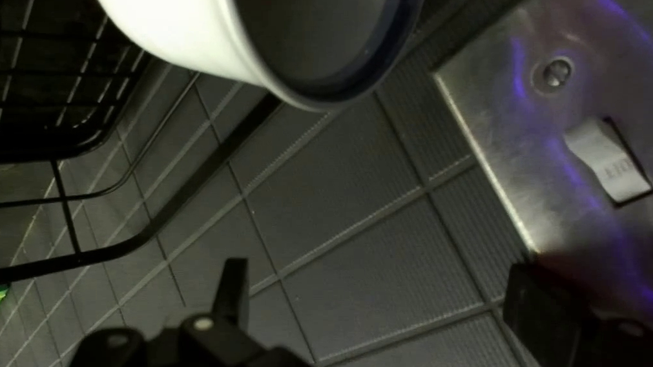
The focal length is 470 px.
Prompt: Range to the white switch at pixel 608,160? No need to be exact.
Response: Roughly 13 cm

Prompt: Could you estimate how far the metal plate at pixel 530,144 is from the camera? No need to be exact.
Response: Roughly 15 cm

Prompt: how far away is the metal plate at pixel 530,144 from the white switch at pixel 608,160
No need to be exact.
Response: Roughly 2 cm

